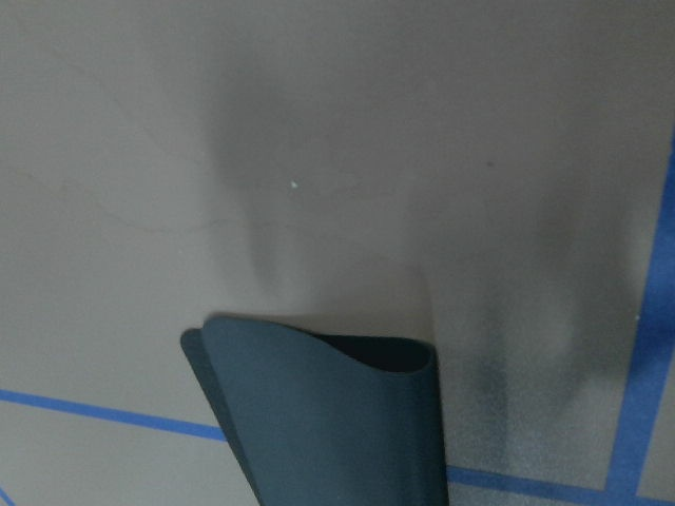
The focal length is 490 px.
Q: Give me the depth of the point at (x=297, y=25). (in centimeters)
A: Approx. 12.1 cm
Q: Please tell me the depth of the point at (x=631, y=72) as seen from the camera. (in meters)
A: Approx. 0.105 m
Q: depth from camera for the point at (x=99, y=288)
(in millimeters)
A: Approx. 202 mm
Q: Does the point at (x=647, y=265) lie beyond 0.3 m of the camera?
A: Nope
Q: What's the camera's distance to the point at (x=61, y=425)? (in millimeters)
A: Approx. 275 mm
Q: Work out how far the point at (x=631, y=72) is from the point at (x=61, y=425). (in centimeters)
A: Approx. 31.0 cm
